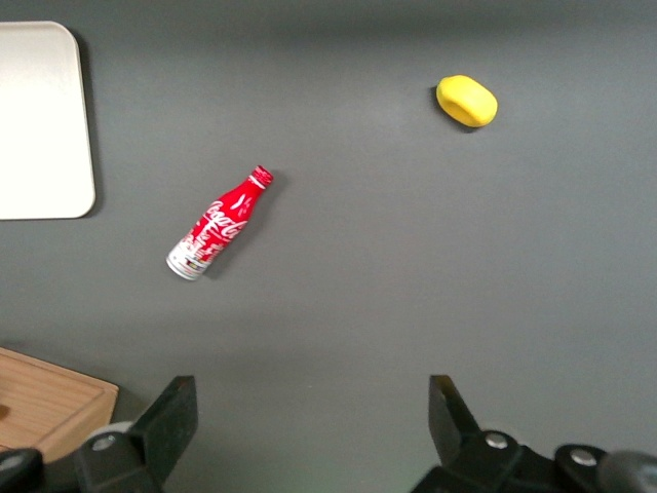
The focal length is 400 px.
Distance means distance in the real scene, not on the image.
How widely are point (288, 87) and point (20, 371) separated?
572mm

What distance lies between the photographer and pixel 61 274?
1.946ft

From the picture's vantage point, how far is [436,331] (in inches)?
23.64

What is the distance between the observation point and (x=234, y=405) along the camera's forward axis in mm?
620

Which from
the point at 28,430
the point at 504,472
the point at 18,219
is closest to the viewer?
the point at 504,472

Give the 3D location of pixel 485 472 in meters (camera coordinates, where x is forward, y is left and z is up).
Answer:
(0.082, -0.032, -0.047)

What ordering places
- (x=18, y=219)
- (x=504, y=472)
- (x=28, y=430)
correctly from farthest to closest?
(x=18, y=219)
(x=28, y=430)
(x=504, y=472)

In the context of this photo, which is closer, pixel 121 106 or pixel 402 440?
pixel 121 106

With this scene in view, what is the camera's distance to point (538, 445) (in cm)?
62.5

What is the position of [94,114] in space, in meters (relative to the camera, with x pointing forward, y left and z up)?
(0.564, 0.343, 0.191)

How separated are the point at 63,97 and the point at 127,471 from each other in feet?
2.110

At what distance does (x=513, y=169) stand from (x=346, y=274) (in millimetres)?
285

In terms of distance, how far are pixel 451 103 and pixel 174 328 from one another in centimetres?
51.4

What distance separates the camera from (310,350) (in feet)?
1.991

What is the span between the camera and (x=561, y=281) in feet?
1.928

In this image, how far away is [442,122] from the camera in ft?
1.828

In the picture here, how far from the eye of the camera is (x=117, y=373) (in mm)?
613

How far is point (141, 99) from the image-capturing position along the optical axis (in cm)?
56.0

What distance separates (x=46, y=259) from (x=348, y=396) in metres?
0.505

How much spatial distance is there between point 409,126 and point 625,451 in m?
0.615

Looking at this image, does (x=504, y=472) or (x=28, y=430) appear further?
(x=28, y=430)

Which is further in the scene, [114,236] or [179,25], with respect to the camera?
[114,236]

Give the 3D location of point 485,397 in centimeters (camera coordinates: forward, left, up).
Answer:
(61.5, -23.7, -23.6)
